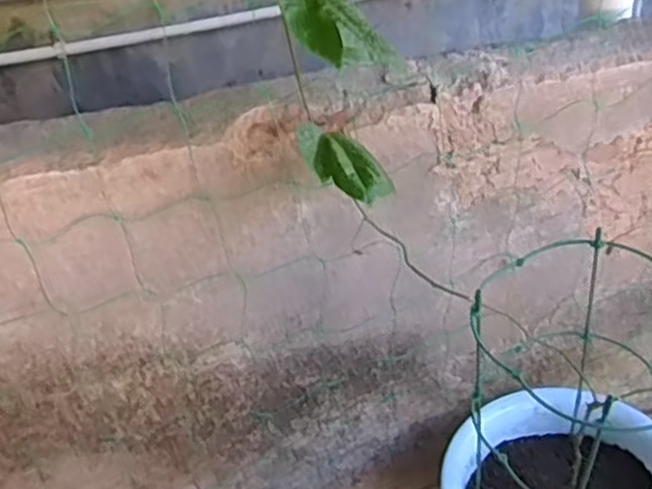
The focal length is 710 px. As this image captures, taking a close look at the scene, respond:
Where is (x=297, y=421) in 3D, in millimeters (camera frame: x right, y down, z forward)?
(-40, 254, 1009)

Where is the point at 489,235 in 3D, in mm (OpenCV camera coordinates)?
(214, -12, 907)

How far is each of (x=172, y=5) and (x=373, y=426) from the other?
84.2 cm

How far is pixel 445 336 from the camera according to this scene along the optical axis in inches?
38.95

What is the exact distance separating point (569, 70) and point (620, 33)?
13.1 cm

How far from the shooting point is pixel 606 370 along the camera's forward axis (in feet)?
3.650

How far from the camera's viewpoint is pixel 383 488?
1124 mm

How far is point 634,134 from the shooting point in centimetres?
87.5

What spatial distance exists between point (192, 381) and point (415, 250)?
333mm

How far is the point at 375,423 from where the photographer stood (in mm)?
1045

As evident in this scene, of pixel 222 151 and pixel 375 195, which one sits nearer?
pixel 375 195

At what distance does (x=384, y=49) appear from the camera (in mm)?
613

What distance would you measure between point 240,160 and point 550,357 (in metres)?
0.588

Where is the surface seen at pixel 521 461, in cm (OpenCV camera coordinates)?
(28.9, 32.2, 101.8)

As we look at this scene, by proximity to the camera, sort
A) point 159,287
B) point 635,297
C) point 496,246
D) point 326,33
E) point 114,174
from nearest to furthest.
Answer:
point 326,33 → point 114,174 → point 159,287 → point 496,246 → point 635,297

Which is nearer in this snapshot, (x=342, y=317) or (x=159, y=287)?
(x=159, y=287)

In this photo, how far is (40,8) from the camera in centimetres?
127.8

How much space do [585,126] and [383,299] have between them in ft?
1.103

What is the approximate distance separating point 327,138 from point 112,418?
48.2 centimetres

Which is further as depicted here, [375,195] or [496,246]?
[496,246]

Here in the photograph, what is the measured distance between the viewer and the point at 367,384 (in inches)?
39.31

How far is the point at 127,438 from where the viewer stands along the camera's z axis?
948 millimetres

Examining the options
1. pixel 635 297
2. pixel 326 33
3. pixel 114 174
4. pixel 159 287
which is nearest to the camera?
pixel 326 33
